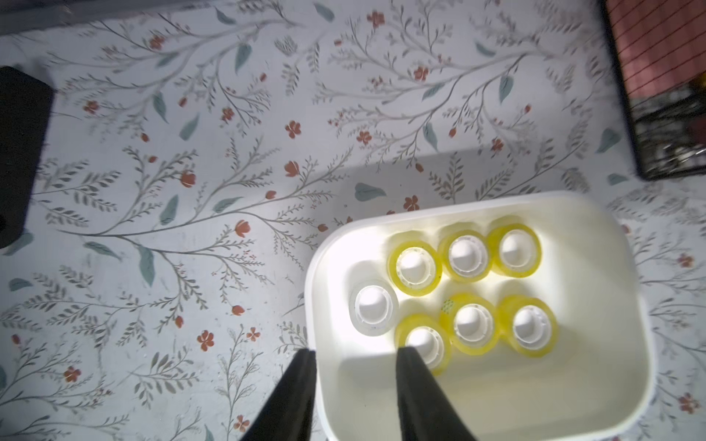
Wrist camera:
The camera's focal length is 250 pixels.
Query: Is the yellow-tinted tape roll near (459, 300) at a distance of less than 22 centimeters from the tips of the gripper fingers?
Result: yes
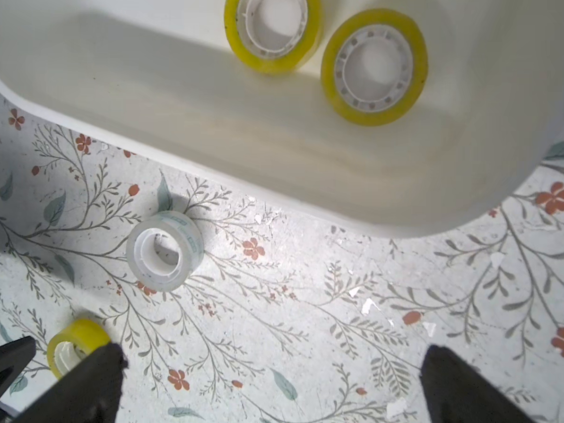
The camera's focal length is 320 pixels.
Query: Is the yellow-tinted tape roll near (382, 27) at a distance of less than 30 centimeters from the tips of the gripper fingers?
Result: yes
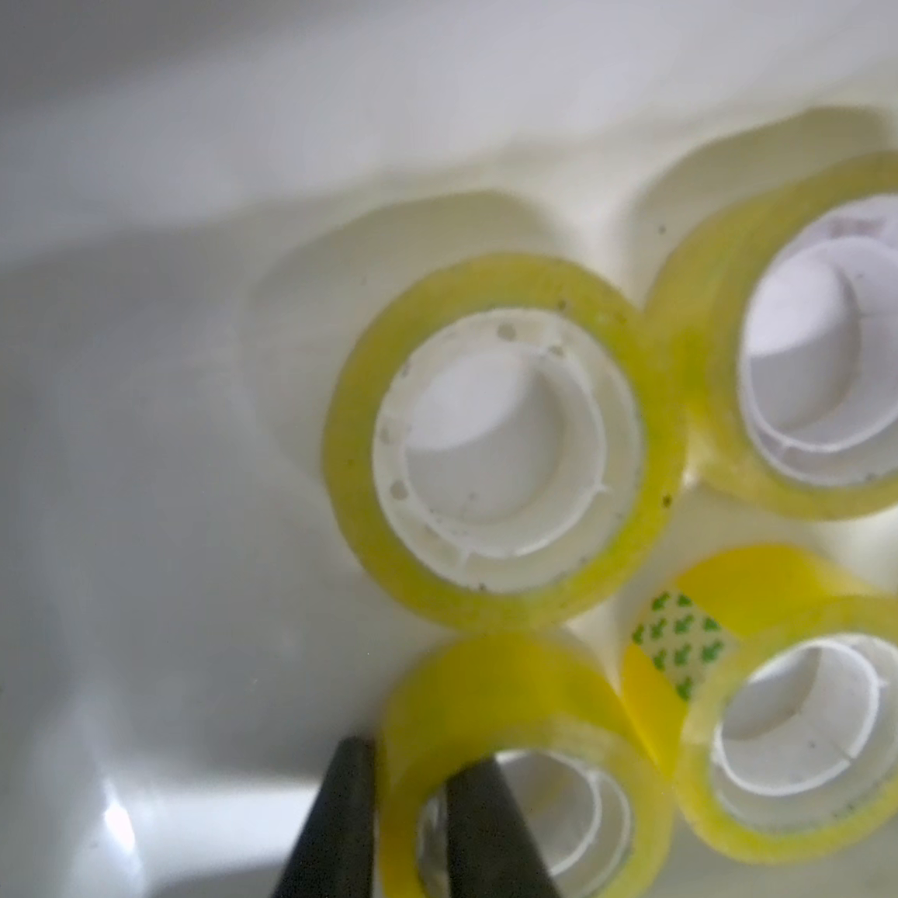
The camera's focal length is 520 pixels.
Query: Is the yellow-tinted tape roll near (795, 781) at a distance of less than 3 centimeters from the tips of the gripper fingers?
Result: no
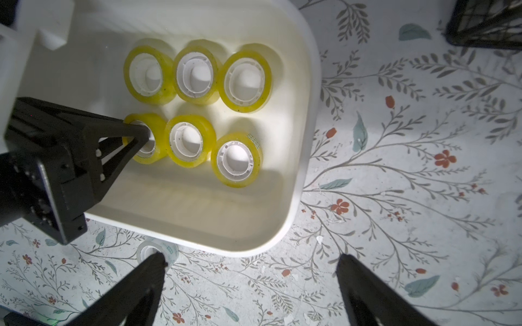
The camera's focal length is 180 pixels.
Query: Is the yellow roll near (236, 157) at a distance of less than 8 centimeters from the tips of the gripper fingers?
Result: no
